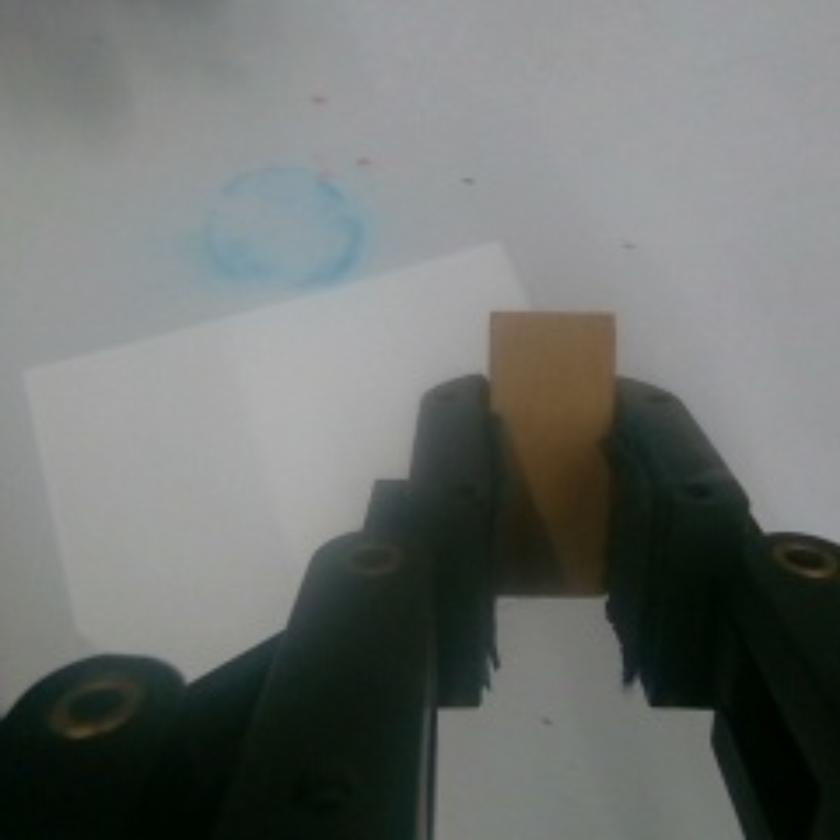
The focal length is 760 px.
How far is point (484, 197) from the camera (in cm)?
25.5
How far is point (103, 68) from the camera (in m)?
0.254
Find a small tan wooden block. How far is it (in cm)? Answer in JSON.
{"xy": [547, 421], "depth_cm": 9.4}
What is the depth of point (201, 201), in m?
0.242
